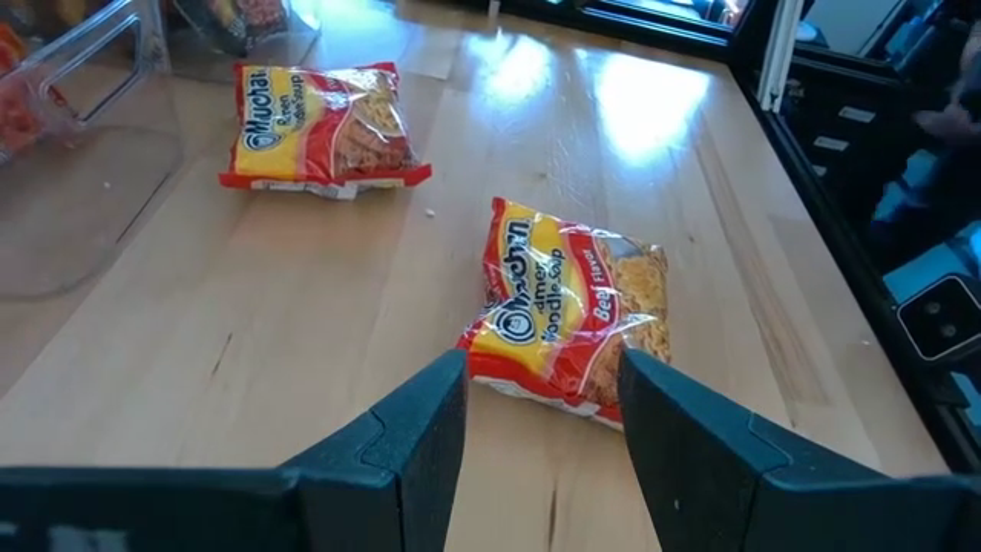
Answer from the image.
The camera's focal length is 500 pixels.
Estimate how far the beef ramen packet at (566, 313) sits to the left or right of the gripper tips. I need it in cm. 2.6 centimeters right to line up with the beef ramen packet at (566, 313).
In gripper-forward terms, how far away is the beef ramen packet at (566, 313) from the tips? I need it in cm. 13.6 centimeters.
